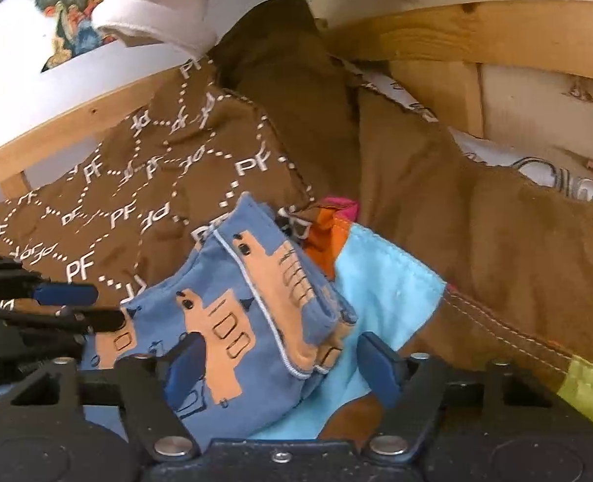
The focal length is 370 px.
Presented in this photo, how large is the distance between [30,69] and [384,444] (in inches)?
27.18

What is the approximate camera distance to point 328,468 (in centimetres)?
5.0

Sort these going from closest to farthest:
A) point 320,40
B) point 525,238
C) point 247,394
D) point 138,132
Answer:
point 525,238
point 247,394
point 320,40
point 138,132

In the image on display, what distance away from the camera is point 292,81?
0.346 metres

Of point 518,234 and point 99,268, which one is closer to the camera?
point 518,234

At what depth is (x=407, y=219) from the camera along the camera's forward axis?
0.587 ft

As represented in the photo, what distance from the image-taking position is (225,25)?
21.16 inches

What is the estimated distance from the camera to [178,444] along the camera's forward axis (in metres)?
0.053

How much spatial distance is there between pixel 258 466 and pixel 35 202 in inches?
21.70

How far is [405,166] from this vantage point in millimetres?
214

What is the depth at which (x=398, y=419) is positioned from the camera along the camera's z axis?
6.3 centimetres

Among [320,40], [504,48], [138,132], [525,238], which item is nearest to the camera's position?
[525,238]

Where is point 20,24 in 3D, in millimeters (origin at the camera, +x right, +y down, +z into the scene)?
(-462, -375, 408)

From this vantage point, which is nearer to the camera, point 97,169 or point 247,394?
point 247,394

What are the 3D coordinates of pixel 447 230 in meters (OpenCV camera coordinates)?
(0.067, -0.005, 0.155)

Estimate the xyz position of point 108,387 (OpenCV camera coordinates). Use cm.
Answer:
(-4.4, 3.4, 7.4)

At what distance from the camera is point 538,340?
0.094m

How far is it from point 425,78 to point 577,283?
1.007 ft

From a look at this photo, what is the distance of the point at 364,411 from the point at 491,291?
67 mm

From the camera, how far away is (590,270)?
9.8 cm

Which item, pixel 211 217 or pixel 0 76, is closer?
pixel 211 217

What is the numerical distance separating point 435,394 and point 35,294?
9.28 inches

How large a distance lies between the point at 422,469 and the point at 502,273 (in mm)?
94
